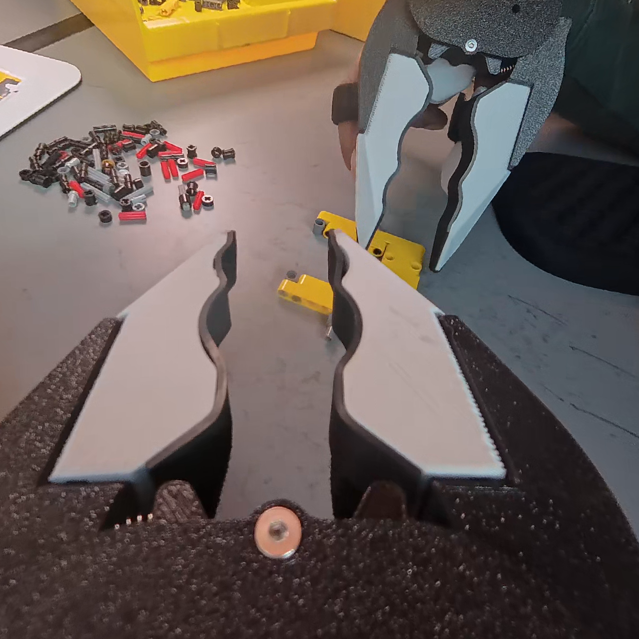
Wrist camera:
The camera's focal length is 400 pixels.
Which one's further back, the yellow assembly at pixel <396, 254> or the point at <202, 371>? The yellow assembly at pixel <396, 254>.
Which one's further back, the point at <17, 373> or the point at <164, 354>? The point at <17, 373>.
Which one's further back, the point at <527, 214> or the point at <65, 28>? The point at <65, 28>.
